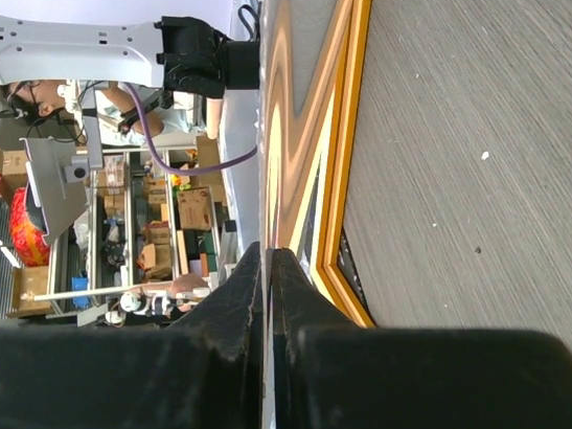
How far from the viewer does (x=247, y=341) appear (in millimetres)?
70

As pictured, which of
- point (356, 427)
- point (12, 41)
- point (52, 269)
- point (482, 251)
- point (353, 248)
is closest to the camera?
point (356, 427)

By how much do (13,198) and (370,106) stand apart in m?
4.264

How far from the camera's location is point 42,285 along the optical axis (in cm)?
358.3

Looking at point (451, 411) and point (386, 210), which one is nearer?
point (451, 411)

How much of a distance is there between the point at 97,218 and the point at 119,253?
36.9 cm

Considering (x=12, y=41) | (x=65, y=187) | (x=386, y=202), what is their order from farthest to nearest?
(x=65, y=187), (x=12, y=41), (x=386, y=202)

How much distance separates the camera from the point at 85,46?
0.495 metres

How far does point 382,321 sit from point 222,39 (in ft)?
1.324

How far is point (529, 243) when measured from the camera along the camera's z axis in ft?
0.692

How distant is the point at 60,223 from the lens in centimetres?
87.7

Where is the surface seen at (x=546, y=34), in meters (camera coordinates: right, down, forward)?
(0.111, -0.077, 0.191)

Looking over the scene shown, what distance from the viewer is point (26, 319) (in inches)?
138.18

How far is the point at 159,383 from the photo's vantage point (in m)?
0.032

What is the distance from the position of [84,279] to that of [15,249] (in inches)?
23.76

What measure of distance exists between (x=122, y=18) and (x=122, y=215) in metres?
3.263

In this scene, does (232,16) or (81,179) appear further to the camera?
(81,179)

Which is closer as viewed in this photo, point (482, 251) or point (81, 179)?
point (482, 251)

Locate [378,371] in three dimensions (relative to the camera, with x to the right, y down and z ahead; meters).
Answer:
(0.007, 0.011, 0.033)

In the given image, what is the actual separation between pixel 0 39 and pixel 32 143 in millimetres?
385

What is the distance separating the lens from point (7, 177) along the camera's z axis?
12.792ft

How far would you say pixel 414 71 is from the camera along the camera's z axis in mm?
289

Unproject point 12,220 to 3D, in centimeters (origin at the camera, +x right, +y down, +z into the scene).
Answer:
(-229.1, 4.7, 372.3)
